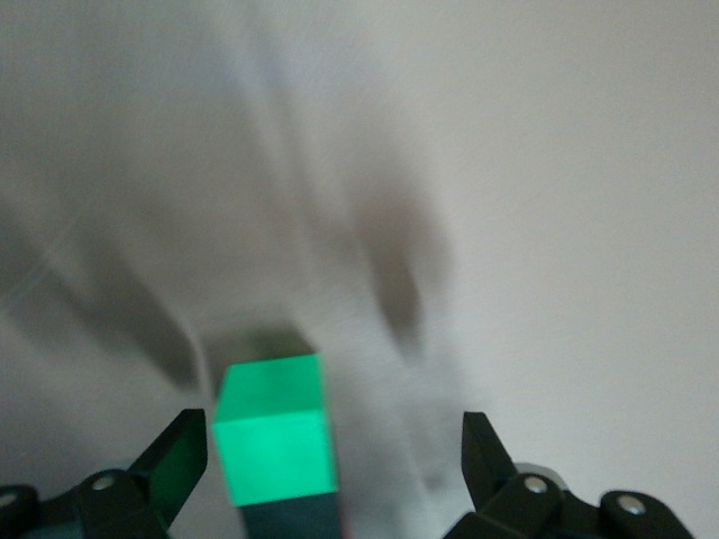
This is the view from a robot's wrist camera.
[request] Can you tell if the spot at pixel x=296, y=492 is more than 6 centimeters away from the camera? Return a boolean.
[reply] true
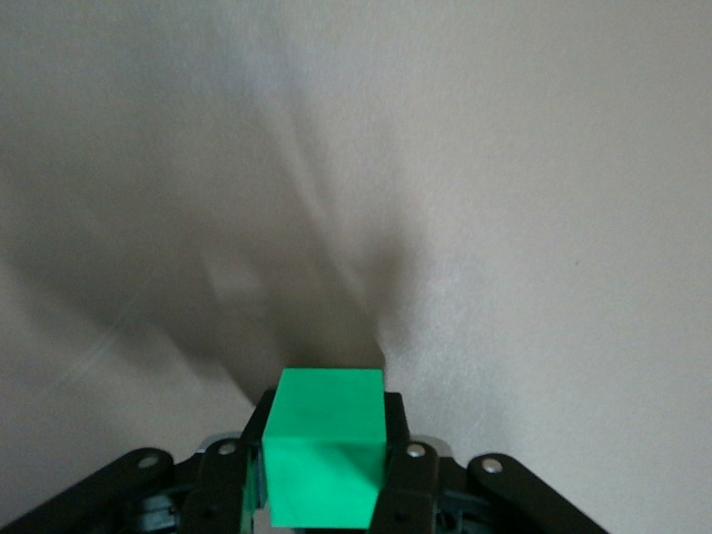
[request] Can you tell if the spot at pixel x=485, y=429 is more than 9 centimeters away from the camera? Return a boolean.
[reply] true
